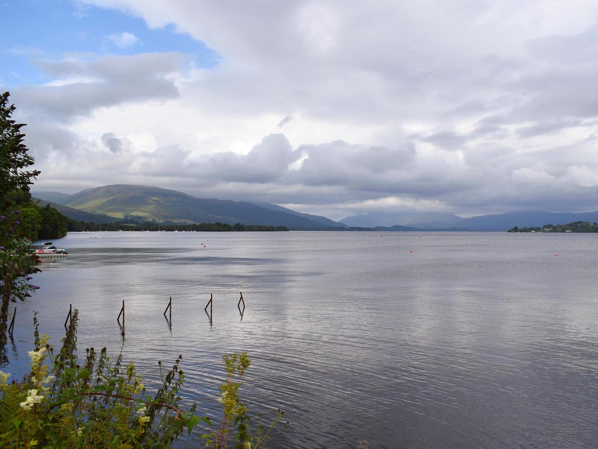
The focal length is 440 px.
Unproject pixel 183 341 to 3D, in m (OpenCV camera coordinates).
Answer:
(-8.81, 8.90, 33.72)

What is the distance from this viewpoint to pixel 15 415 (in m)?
6.88

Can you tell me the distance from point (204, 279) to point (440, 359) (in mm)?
55047

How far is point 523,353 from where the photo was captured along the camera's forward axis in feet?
101

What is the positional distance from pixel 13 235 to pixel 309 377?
1660cm

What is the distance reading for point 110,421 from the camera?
11.1m

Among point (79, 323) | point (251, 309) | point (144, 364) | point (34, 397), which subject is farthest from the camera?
point (251, 309)

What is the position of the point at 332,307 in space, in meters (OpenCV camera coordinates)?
(3.70, 9.26, 49.69)

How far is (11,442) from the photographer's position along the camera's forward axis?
6988mm

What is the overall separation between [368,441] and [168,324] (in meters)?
26.5

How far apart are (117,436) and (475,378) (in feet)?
73.9

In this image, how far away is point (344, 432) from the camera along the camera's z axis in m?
18.5

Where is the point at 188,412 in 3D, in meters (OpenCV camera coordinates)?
(-1.83, 3.11, 7.32)

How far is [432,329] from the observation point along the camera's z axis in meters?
38.2

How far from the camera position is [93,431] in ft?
30.3

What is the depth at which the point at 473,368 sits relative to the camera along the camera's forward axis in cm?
2727

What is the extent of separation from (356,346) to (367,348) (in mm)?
851

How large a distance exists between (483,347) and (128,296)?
43.3m

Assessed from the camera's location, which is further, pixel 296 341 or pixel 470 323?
pixel 470 323

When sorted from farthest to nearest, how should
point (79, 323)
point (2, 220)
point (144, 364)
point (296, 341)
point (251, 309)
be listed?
point (251, 309), point (79, 323), point (296, 341), point (144, 364), point (2, 220)

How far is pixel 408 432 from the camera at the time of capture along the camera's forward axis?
18766 mm

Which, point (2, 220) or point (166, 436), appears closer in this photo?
point (166, 436)

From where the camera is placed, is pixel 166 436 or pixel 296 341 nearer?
pixel 166 436
